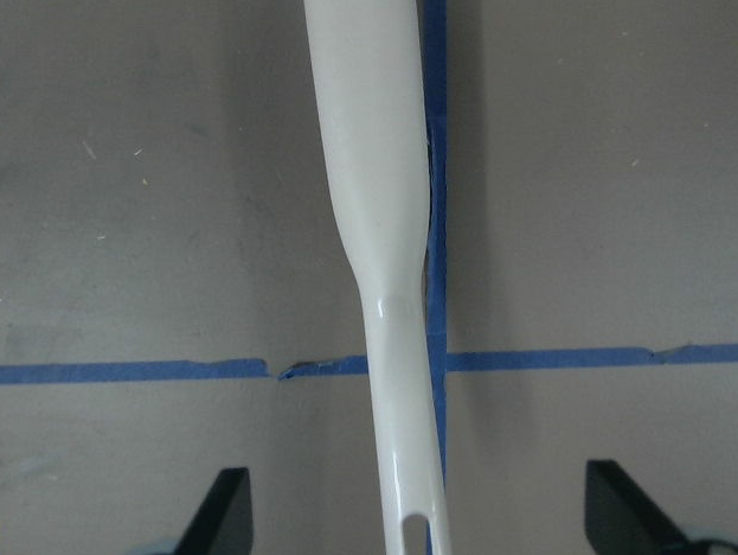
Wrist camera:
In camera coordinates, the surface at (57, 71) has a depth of 239 mm.
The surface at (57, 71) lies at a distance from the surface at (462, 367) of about 228 mm.
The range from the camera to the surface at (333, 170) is 203 mm.
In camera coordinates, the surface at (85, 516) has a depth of 285 mm.
